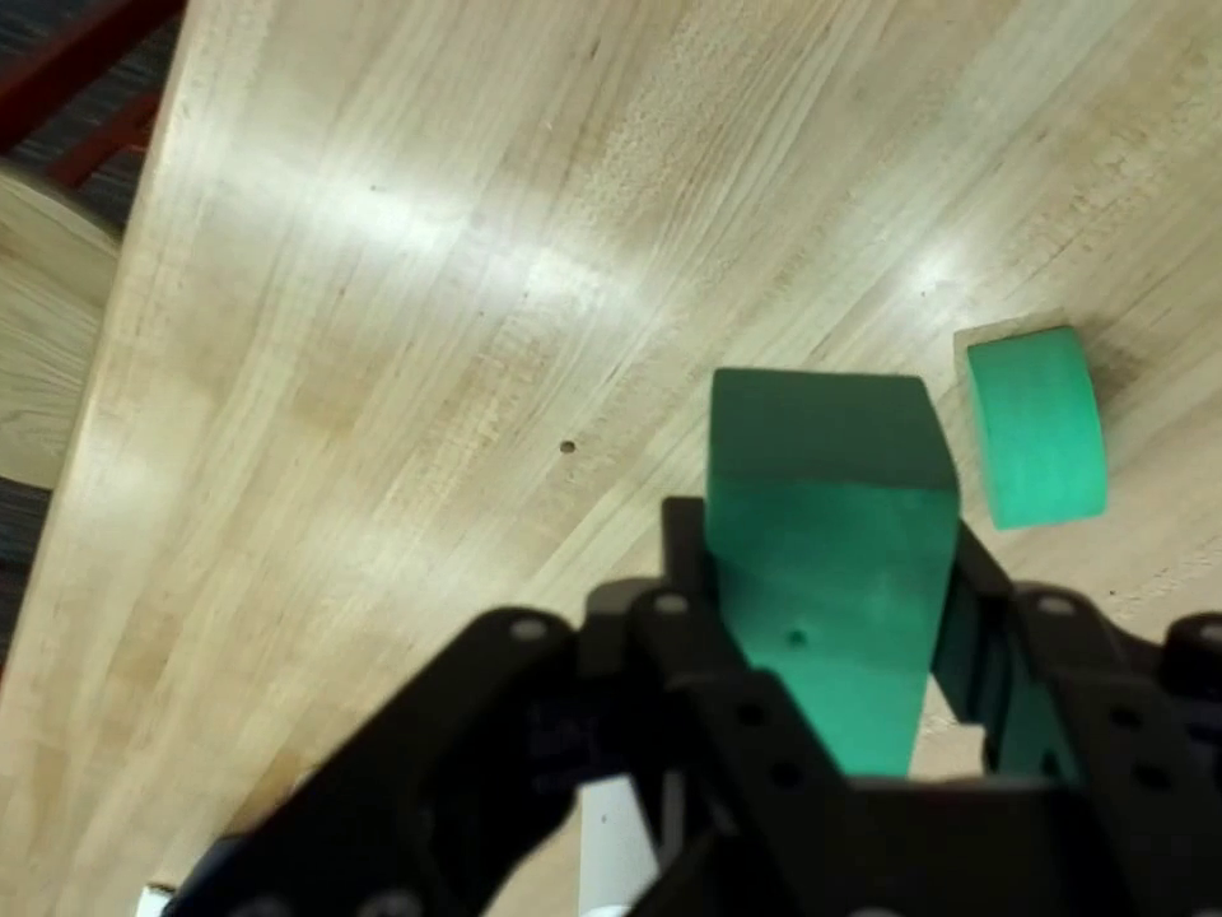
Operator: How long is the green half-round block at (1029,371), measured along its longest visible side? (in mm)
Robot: approximately 70mm
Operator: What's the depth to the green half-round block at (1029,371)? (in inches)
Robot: approximately 12.8in
